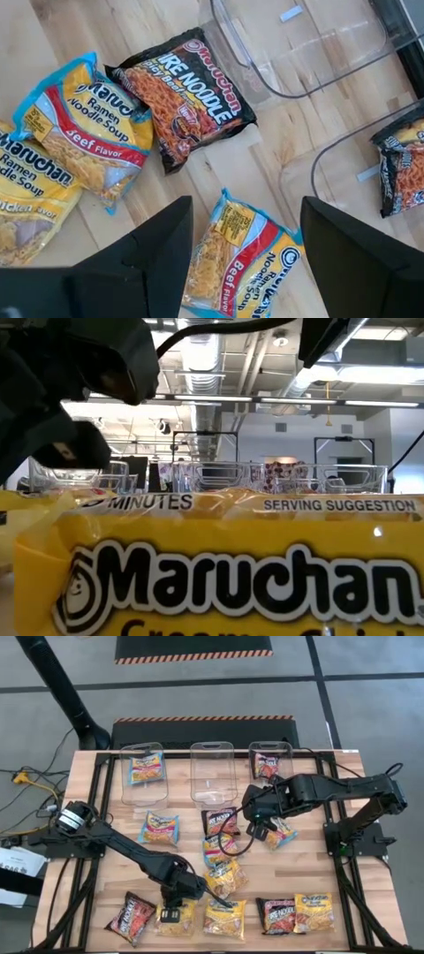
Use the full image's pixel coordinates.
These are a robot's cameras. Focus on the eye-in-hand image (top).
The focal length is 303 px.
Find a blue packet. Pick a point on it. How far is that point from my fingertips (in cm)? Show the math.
Where the fingertips would meet: pixel (250, 209), depth ≈ 10.9 cm
Blue packet: pixel (239, 259), depth ≈ 29.9 cm
Forward = object depth − fingertip depth = 29.9 − 10.9 = 19.0 cm
Right of the fingertips ≈ 0.8 cm
Down from the fingertips ≈ 8.2 cm
Straight-line distance = √(forward² + right² + down²) = √(19.0² + 0.8² + 8.2²) = 20.7 cm
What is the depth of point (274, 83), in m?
0.381
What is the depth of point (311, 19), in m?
0.397
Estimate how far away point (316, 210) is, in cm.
9.2
